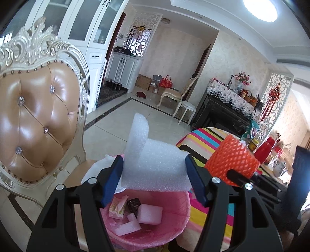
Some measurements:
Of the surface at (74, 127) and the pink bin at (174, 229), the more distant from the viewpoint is the surface at (74, 127).
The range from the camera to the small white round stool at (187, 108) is 246cm.
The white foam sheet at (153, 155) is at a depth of 10cm.
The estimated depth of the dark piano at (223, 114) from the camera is 233cm.
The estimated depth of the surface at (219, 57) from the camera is 210cm.
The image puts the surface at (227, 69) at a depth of 217cm.
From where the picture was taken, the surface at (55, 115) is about 28cm away.
